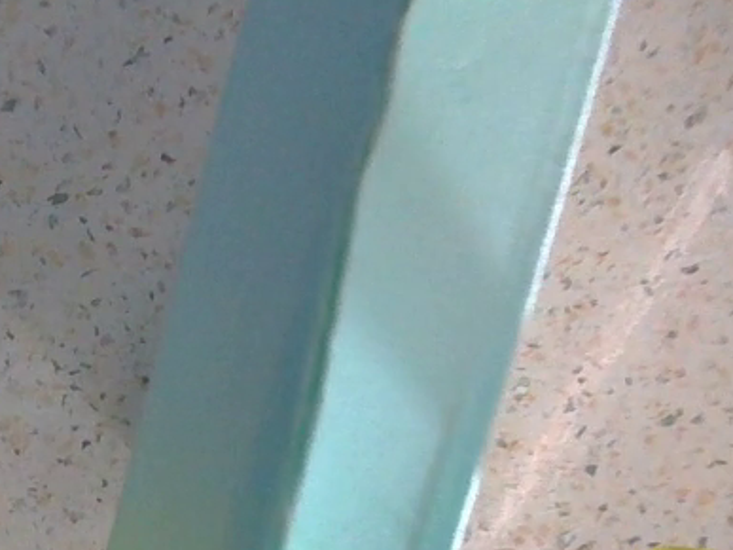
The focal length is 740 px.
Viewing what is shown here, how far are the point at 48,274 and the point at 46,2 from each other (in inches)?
2.67

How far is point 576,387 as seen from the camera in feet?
0.638

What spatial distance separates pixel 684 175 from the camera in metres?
0.196

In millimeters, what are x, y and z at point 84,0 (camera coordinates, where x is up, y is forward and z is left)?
(69, 180, 70)

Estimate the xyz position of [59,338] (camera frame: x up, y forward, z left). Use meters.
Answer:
(-0.016, 0.181, 0.079)

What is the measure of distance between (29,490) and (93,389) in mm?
32

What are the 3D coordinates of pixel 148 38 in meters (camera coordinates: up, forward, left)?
(0.059, 0.182, 0.054)

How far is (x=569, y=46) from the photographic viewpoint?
3.46 inches

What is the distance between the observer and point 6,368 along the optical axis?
0.180 meters

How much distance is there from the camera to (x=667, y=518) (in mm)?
198

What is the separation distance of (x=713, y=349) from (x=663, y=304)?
17 millimetres

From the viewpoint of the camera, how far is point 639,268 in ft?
0.641

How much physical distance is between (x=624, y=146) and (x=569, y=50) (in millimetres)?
114

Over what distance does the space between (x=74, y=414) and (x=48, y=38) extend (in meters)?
0.095

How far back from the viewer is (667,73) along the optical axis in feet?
0.639

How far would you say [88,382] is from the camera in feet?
0.597

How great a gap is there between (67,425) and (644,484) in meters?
0.150

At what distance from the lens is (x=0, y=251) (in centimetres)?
17.9
